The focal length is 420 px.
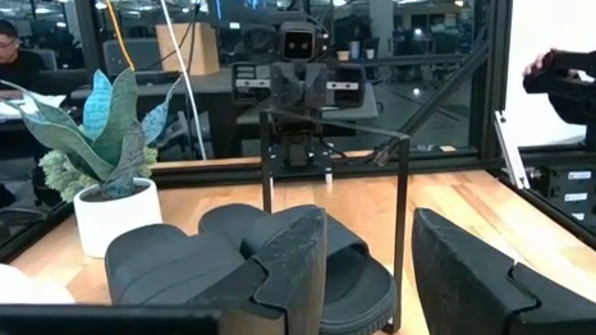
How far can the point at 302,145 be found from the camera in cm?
76.4

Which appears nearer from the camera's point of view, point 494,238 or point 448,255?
point 448,255

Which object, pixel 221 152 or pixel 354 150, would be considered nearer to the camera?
pixel 354 150

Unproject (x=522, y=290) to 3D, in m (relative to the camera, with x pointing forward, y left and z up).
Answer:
(0.061, -0.034, -0.019)

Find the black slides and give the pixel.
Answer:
(183,262)

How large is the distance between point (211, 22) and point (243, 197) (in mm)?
443

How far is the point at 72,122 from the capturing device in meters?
0.494

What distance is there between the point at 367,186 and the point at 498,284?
0.671m

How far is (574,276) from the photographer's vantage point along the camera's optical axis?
42.1 cm

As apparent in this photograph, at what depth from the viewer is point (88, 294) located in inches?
18.54

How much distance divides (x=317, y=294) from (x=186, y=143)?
1.072 m

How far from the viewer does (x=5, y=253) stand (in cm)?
55.2

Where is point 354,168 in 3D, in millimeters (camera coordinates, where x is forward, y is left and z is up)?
(778, -108, -1)

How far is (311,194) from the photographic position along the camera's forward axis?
0.706 metres

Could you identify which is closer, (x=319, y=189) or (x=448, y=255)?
(x=448, y=255)

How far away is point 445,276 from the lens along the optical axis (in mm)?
79

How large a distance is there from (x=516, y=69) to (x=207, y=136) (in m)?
0.743

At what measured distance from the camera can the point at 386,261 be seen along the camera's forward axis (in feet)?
1.587
